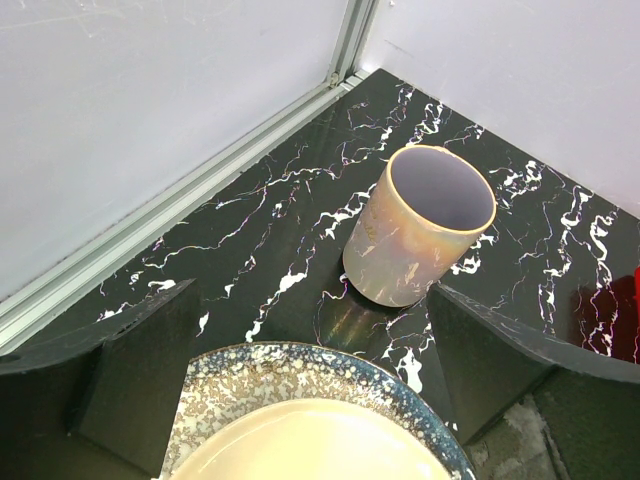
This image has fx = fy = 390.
Determine where the mauve cup lies with respect to the gripper's fingertips, reporting x, y, z in mm with camera axes x right, y down, z forward.
Answer:
96, -50, 186
